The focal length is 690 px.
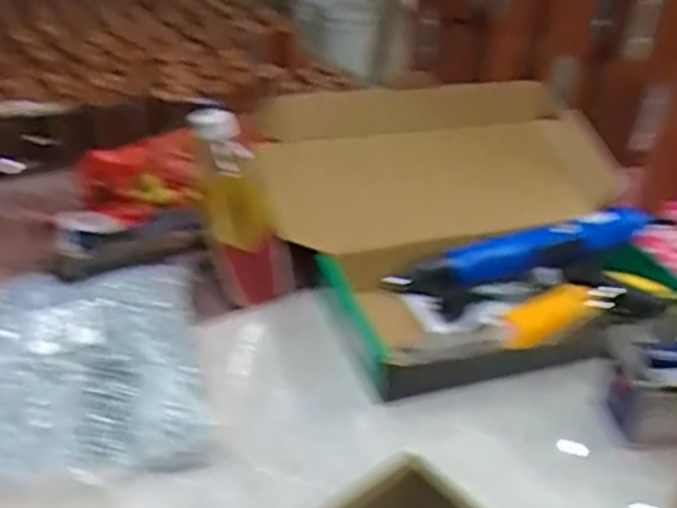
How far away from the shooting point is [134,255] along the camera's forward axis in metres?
0.650

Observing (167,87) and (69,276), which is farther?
(167,87)

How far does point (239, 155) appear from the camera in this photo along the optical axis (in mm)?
658

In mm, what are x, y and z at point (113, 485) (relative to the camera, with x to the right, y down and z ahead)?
(-151, 156, 467)

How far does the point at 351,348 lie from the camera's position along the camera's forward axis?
0.596m

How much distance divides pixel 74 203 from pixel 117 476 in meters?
0.473

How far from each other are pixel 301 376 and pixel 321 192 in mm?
222

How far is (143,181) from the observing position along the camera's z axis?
32.69 inches

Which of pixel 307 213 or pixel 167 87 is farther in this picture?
pixel 167 87

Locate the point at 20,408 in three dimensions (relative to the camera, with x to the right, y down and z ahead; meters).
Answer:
(-0.234, 0.113, 0.511)

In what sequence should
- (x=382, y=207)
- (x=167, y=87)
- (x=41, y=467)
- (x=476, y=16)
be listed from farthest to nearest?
(x=167, y=87) > (x=476, y=16) > (x=382, y=207) > (x=41, y=467)

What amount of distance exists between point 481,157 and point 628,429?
35.5 cm

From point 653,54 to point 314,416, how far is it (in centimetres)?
50.5

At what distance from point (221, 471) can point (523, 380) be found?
263 millimetres

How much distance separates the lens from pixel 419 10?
972 mm

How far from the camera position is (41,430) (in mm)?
503

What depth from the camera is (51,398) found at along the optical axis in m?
0.521

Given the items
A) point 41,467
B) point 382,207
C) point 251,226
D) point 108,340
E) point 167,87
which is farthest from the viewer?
point 167,87

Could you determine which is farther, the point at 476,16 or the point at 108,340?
the point at 476,16

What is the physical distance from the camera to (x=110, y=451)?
0.490 metres

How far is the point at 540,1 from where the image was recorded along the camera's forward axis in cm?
83.3

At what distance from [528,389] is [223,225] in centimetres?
32.7

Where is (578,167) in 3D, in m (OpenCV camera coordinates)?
(0.268, -0.096, 0.779)
